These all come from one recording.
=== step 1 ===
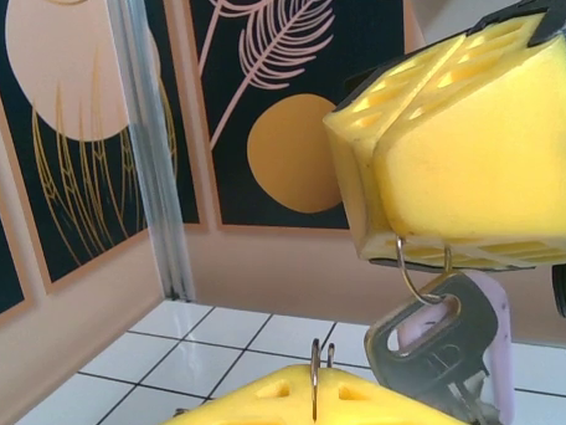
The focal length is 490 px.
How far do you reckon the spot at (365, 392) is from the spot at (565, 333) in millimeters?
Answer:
715 millimeters.
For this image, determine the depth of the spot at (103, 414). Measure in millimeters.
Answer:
568 millimeters.
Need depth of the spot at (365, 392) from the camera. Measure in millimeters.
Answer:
79 millimeters.
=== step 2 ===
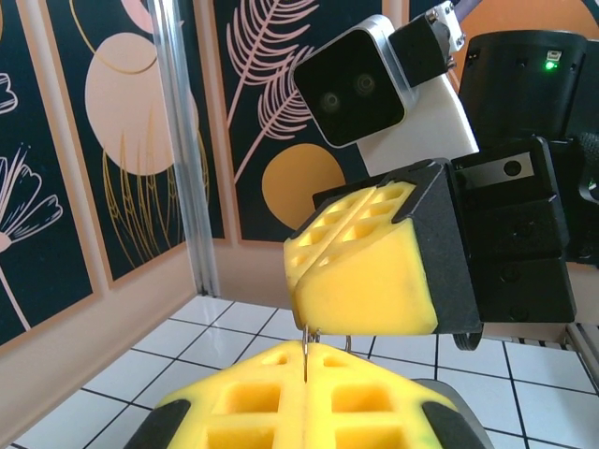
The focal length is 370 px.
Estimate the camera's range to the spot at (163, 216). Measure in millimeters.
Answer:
760 millimeters.
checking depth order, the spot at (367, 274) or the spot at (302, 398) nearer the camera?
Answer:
The spot at (302, 398).
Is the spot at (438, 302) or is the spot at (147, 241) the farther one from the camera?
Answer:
The spot at (147, 241).
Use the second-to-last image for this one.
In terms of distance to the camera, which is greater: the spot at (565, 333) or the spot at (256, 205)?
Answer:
The spot at (256, 205).
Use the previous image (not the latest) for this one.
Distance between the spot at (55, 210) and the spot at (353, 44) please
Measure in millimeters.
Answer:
453 millimeters.
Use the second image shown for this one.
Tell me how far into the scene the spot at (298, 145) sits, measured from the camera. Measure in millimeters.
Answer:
713 millimeters.
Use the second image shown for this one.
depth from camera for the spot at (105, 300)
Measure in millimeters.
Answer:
631 millimeters.
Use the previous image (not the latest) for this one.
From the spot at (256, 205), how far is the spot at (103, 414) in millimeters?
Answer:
369 millimeters.
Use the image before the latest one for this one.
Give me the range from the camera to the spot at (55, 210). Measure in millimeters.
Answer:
659 millimeters.
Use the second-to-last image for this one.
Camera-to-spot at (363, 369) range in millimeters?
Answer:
595 millimeters.
